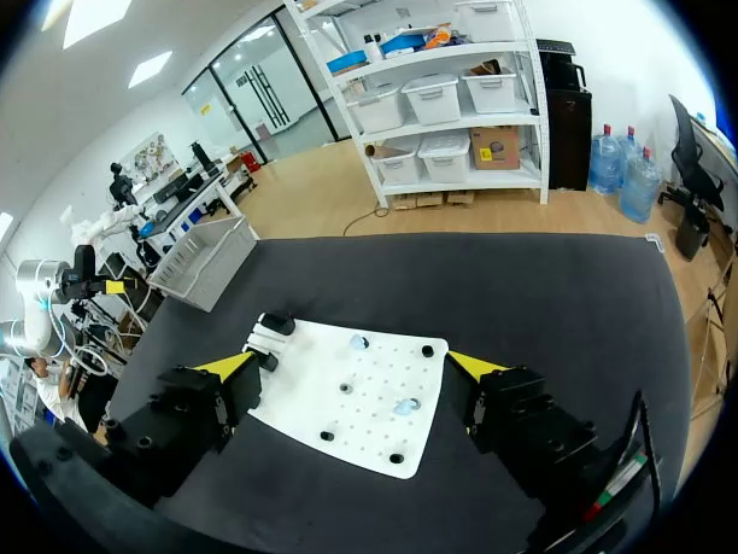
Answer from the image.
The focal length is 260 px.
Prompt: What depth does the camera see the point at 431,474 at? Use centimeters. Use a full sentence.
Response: From the lens, the point at 431,474 is about 18.6cm away.

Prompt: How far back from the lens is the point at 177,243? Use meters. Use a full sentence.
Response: The point at 177,243 has a depth from the camera of 0.639m.

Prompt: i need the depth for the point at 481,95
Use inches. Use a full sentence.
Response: From the lens, the point at 481,95 is about 39.1in away.

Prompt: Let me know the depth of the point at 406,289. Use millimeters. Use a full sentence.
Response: From the lens, the point at 406,289 is about 345mm away.

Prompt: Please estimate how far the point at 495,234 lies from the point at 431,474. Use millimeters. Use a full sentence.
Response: The distance from the point at 495,234 to the point at 431,474 is 328mm.

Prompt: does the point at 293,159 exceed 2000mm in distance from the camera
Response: yes

